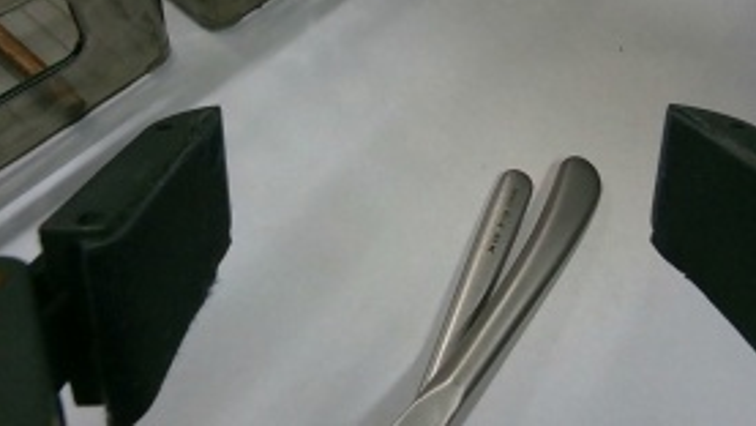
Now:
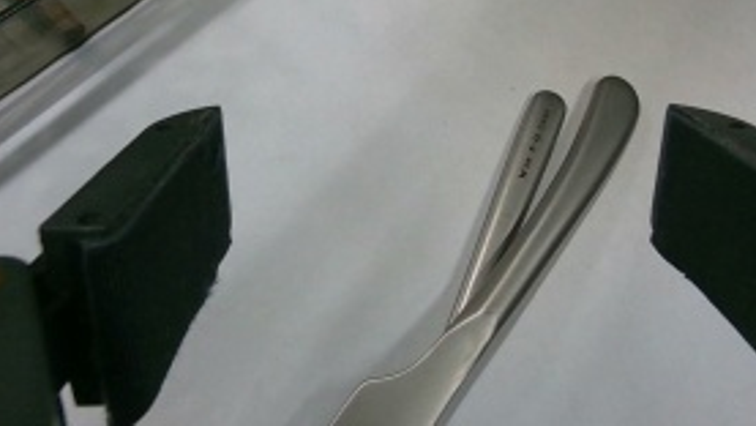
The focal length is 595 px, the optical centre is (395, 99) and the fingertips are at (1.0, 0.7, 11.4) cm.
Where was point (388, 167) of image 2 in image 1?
[365, 240]
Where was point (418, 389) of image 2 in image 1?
out of view
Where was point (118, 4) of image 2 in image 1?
[118, 81]
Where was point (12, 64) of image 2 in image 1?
[15, 136]
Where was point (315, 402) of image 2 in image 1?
out of view
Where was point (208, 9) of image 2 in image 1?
[202, 86]
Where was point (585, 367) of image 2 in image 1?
out of view
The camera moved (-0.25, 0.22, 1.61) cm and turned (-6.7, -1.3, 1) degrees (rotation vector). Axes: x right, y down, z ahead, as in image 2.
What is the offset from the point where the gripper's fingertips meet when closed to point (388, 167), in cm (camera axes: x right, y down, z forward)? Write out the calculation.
Match in image 1: (365, 240)
Lens distortion: small
Corrected for the turn = (365, 240) rotated by (6.7, 1.3, -1) degrees = (381, 168)
Disparity in x = 381 - 388 = -7 px, too small to triangulate
Depth by eye ≈ 19.4 cm
Right of the camera = (x - centre x) · depth / focal length = (388 - 395) · 19.4 / 595 = -0.2 cm
Down from the camera = (y - centre y) · depth / focal length = (167 - 99) · 19.4 / 595 = 2.2 cm
Offset = (right, down, depth) - fingertips = (-0.2, 2.2, 19.4) - (1.0, 0.7, 11.4) = (-1.2, 1.5, 8.0) cm
Would the fingertips close on that exact spot? no
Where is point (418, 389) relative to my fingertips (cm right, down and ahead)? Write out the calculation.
Match in image 1: out of view, so can't triangulate
Depth by eye ≈ 16.2 cm
Right of the camera = (x - centre x) · depth / focal length = (418 - 395) · 16.2 / 595 = 0.6 cm
Down from the camera = (y - centre y) · depth / focal length = (389 - 99) · 16.2 / 595 = 7.9 cm
Offset = (right, down, depth) - fingertips = (0.6, 7.9, 16.2) - (1.0, 0.7, 11.4) = (-0.4, 7.2, 4.8) cm
Would the fingertips close on that exact spot? no
